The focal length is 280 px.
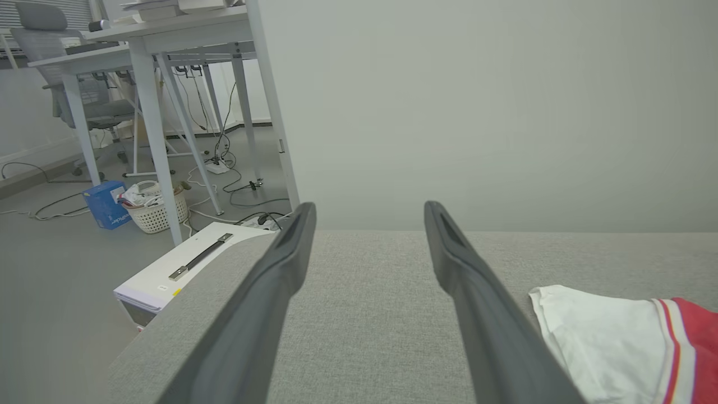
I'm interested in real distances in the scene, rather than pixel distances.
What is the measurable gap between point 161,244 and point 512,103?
1.325 m

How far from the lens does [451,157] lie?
0.582 m

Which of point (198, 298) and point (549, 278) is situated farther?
point (198, 298)

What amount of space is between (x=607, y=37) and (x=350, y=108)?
1.510 feet

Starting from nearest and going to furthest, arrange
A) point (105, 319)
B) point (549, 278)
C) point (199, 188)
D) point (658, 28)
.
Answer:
point (549, 278), point (658, 28), point (105, 319), point (199, 188)

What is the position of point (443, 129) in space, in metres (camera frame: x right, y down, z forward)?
(0.175, -0.131, 0.559)

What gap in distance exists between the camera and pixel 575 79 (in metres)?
0.467

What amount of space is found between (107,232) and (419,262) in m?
1.588

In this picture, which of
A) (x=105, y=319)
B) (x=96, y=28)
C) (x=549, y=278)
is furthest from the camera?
(x=105, y=319)

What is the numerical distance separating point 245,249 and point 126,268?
0.908 m

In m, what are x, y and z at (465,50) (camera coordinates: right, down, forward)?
(0.191, -0.258, 0.484)

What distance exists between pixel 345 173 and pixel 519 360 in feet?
2.015

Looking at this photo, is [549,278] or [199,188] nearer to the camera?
[549,278]

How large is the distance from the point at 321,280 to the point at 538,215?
516 millimetres

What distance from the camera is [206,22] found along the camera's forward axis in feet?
2.190

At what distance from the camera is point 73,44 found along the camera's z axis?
1.129m

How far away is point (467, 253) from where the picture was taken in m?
0.077

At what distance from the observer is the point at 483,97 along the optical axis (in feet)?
1.689

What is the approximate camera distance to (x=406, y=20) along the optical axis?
0.483m

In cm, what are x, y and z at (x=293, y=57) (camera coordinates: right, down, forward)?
(-13.4, -28.0, 55.6)

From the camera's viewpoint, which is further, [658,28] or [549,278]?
[658,28]

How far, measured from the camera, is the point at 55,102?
1687 millimetres

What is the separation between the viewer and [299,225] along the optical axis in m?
0.092
